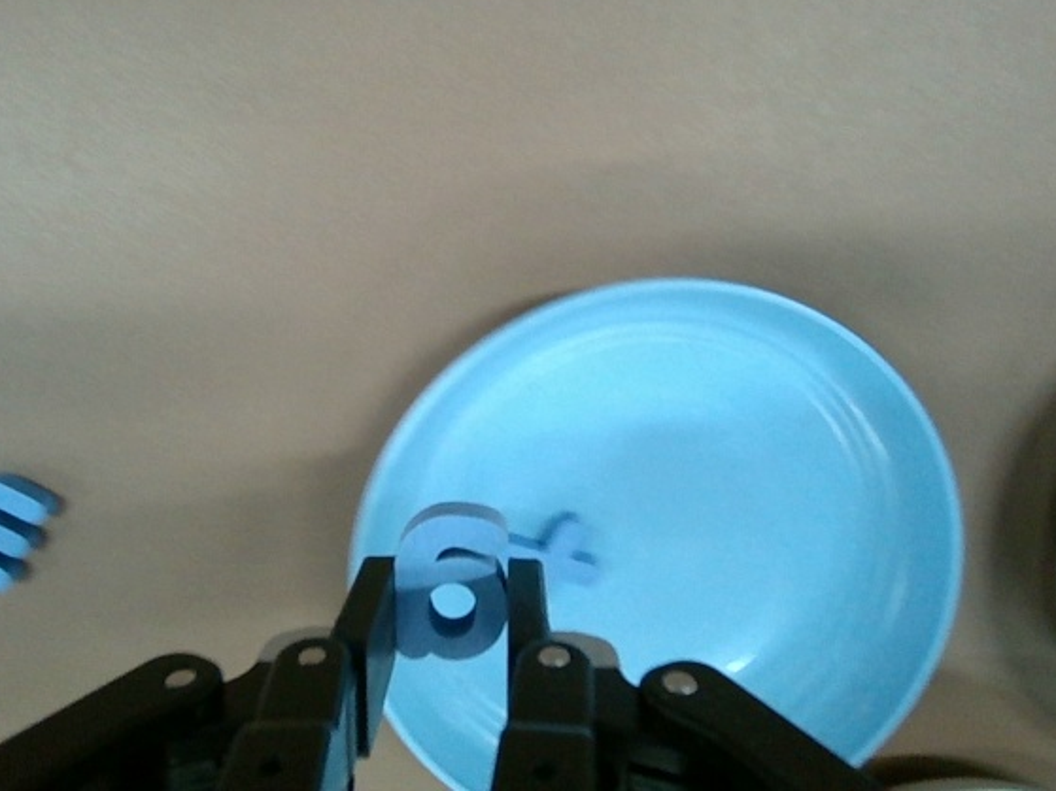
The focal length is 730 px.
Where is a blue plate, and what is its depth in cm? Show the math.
Position in the image: (752, 474)
Opposite edges: (432, 385), (959, 583)
Size in the image = sqrt((959 - 432)^2 + (583 - 385)^2) = 563 px
Physical size: about 18.4 cm
Distance from the camera = focal length * physical size / size in the image = 730 * 18.4 / 563 = 23.9 cm
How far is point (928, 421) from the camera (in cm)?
22.8
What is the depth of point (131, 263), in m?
0.233
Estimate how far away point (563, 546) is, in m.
0.245
